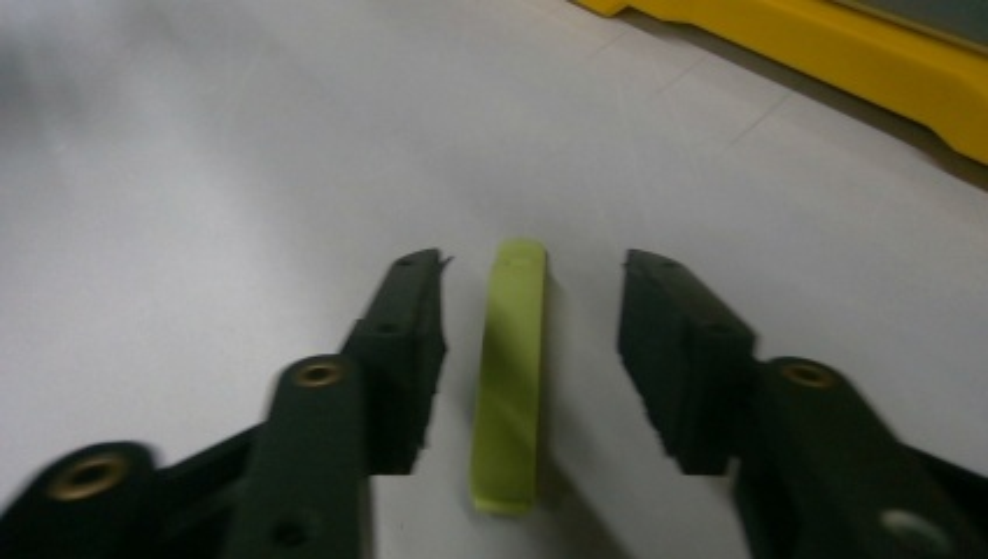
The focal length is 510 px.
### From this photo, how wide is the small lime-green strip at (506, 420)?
0.5 inches

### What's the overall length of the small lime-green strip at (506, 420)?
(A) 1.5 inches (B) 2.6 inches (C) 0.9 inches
(B) 2.6 inches

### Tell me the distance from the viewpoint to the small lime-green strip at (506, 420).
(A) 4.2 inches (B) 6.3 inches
(A) 4.2 inches

